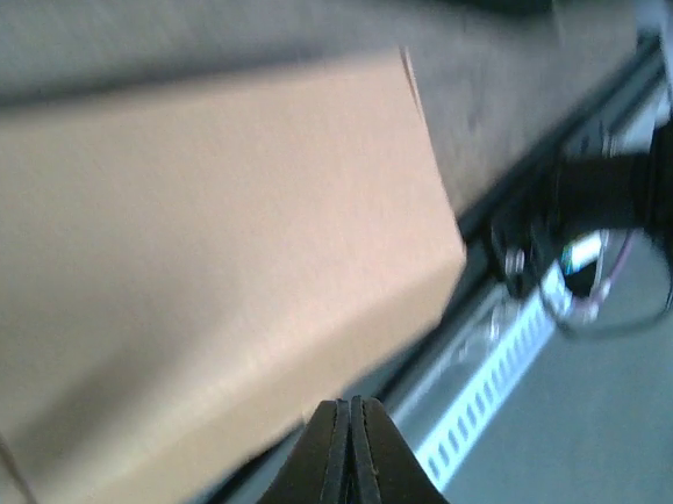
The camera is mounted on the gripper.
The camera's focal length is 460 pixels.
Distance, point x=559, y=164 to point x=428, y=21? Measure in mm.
around 148 millimeters
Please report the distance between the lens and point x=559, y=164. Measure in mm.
around 338 millimeters
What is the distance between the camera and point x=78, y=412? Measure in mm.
around 116 millimeters
